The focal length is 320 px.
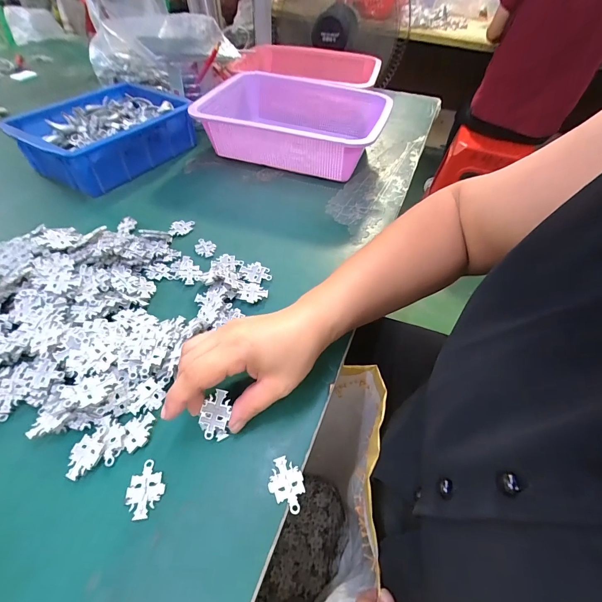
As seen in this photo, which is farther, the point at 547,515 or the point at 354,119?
the point at 354,119

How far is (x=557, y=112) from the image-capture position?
1246 mm

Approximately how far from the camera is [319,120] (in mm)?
652

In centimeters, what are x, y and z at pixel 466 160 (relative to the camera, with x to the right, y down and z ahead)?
(67.5, -57.2, 132.4)

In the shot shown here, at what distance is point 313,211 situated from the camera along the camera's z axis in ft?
1.60

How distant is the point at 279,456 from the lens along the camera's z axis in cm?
25.7

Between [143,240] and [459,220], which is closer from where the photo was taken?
[459,220]

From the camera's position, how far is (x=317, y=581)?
58.8cm

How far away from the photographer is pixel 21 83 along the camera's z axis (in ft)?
2.52

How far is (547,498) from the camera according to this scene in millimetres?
141

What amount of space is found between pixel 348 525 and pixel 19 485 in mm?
592

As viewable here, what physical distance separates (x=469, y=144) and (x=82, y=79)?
51.08 inches

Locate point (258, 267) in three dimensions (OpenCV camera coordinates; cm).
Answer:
(-5.0, -4.0, 38.5)

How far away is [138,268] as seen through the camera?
1.242 feet

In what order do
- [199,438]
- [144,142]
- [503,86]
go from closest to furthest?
[199,438] < [144,142] < [503,86]

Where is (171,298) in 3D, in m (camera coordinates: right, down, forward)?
(-0.145, -0.003, 0.363)

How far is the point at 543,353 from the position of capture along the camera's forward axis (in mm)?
172

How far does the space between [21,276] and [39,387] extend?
119 mm

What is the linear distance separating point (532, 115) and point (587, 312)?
1.50 m

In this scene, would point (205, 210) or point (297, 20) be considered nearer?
point (205, 210)

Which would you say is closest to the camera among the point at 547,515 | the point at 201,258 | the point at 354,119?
the point at 547,515

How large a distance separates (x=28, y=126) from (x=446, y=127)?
2264 mm

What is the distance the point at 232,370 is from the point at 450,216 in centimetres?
24.2
